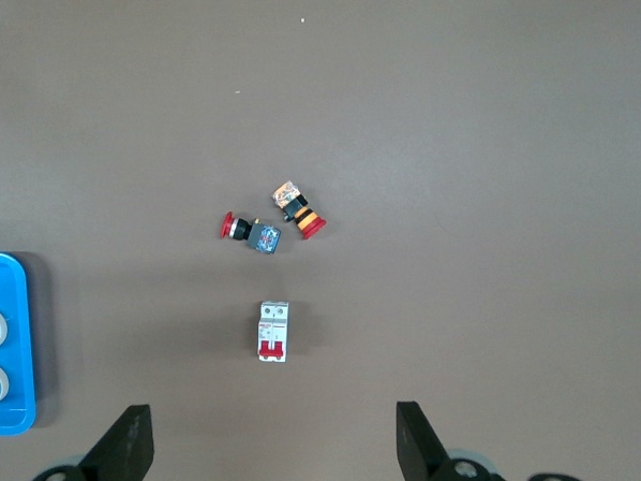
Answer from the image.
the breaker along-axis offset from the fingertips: 36.4 centimeters
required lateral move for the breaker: left
